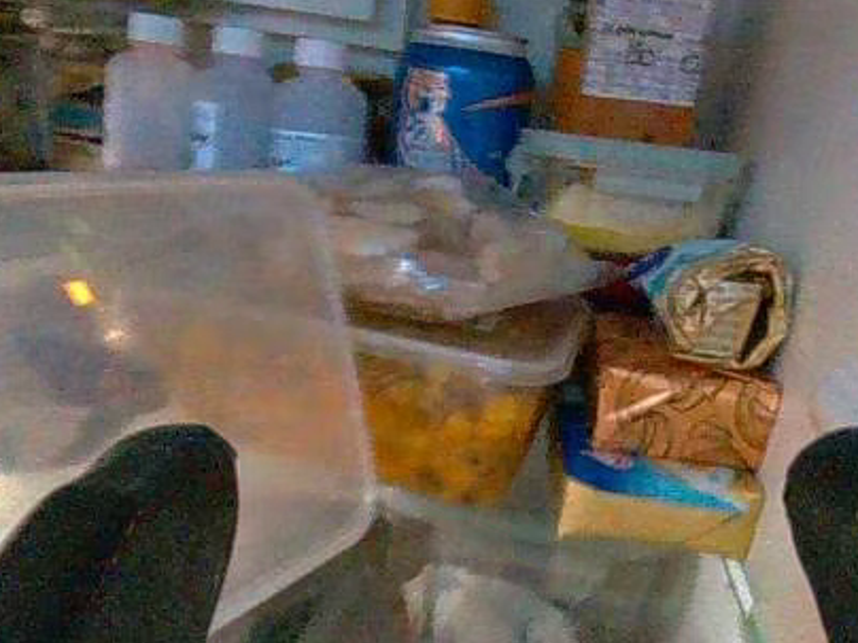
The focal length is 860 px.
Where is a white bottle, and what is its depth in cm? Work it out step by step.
Location: (319, 134)
Endpoints: (275, 105), (366, 105)
Size in the image = 366 − 275 = 91 px
Actual size ≈ 4.2 cm
Depth = focal length × actual size ÷ size in the image = 860 × 4.2 ÷ 91 = 39.7 cm
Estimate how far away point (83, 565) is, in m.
0.066
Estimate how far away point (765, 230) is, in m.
0.334
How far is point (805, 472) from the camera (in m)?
0.099
